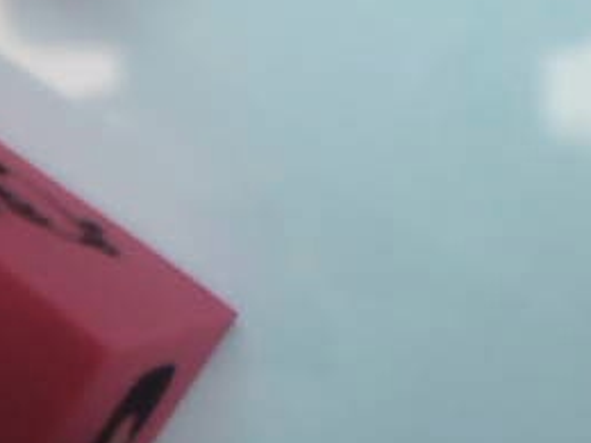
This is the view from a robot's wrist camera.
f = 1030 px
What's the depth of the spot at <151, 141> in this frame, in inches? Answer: Approx. 5.3 inches
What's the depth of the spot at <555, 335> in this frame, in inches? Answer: Approx. 5.2 inches
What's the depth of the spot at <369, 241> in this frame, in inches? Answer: Approx. 5.3 inches
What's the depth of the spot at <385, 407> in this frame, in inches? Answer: Approx. 5.3 inches
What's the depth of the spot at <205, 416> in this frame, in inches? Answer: Approx. 5.3 inches
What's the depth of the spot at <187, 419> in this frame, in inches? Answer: Approx. 5.3 inches
